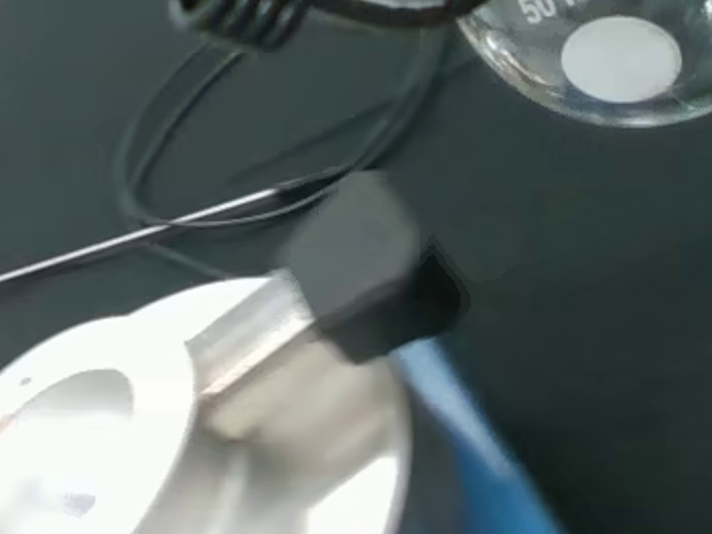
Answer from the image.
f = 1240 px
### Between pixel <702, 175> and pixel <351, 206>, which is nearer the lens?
pixel <351, 206>

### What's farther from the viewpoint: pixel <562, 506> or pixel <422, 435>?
pixel <562, 506>

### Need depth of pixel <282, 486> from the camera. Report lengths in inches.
10 inches

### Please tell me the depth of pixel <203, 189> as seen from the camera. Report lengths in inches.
21 inches

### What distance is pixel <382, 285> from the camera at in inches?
10 inches

